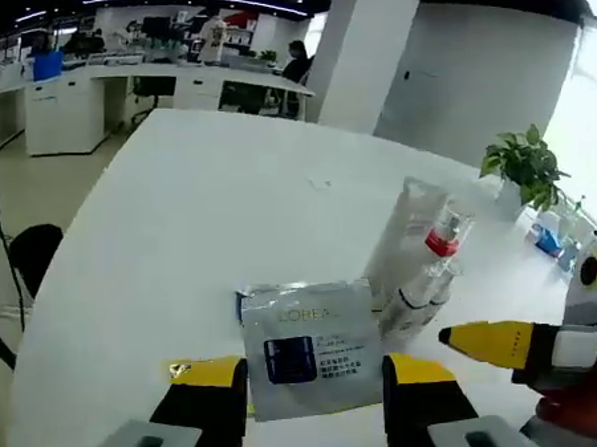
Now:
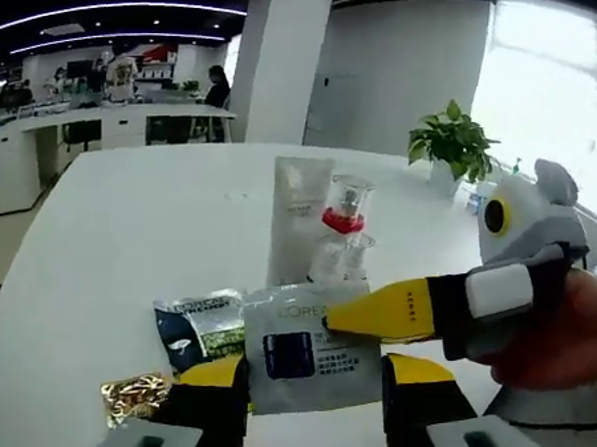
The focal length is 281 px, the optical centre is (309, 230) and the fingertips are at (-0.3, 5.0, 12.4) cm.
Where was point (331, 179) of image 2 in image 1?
[444, 205]
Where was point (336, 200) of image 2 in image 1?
[439, 223]
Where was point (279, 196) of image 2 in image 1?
[398, 214]
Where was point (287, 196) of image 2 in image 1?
[406, 215]
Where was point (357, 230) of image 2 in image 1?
[451, 254]
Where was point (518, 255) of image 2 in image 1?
[594, 319]
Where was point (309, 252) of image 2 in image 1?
[408, 269]
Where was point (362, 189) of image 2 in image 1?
[465, 217]
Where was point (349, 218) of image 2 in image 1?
[447, 242]
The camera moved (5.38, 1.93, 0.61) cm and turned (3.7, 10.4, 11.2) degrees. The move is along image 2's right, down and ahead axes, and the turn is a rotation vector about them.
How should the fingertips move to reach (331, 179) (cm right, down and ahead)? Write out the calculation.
In image 1: (444, 205)
Lens distortion: too large to triangulate
Depth ≈ 25.1 cm
Right of the camera = (x - centre x) · depth / focal length = (331 - 309) · 25.1 / 281 = 2.0 cm
Down from the camera = (y - centre y) · depth / focal length = (179 - 230) · 25.1 / 281 = -4.6 cm
From the fingertips = (right, down, depth) - fingertips = (2.0, -4.6, 25.1) - (-0.3, 5.0, 12.4) = (2.3, -9.6, 12.7) cm
Would closing now pinch that exact spot? no
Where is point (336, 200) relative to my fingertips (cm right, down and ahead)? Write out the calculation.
In image 1: (439, 223)
Lens distortion: too large to triangulate
Depth ≈ 27.5 cm
Right of the camera = (x - centre x) · depth / focal length = (336 - 309) · 27.5 / 281 = 2.6 cm
Down from the camera = (y - centre y) · depth / focal length = (200 - 230) · 27.5 / 281 = -2.9 cm
From the fingertips = (right, down, depth) - fingertips = (2.6, -2.9, 27.5) - (-0.3, 5.0, 12.4) = (2.9, -7.9, 15.1) cm
Would closing now pinch that exact spot? no
